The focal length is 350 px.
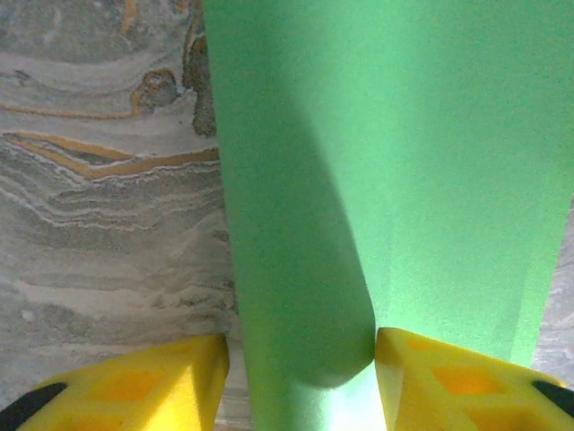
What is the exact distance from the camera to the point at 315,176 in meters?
0.076

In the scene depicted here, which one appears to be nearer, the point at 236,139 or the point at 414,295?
the point at 236,139

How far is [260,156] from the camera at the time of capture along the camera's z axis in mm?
72

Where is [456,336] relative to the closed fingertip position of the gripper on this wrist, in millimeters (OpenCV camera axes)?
(48, 0, 10)

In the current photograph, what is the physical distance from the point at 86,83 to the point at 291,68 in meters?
0.038

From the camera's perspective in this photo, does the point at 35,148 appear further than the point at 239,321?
No

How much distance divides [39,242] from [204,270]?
0.113 ft

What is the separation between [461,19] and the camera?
7.2cm

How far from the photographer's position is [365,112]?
0.245 ft

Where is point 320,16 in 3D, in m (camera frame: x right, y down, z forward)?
(0.006, -0.038, 0.066)

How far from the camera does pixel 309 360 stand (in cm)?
8.7

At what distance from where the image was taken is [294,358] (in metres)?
0.087

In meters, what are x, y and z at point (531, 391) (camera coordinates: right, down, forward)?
(0.041, 0.030, 0.060)

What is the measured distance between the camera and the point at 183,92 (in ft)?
0.224

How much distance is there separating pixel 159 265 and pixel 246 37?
2.02 inches

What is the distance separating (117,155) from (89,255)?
23 millimetres

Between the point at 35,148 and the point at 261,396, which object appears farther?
the point at 261,396

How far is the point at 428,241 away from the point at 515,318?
46mm

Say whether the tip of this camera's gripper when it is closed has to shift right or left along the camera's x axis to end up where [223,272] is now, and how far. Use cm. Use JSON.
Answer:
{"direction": "left", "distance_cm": 1.7}

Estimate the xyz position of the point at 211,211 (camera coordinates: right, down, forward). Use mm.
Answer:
(-18, -1, 78)

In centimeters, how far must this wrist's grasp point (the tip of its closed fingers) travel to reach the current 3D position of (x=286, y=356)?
0.7

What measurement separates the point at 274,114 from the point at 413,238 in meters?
0.046

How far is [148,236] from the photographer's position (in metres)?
0.077

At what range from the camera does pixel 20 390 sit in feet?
0.273

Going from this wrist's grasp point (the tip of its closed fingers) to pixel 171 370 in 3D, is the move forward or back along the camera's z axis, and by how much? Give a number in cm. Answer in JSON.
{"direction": "back", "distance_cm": 2.4}
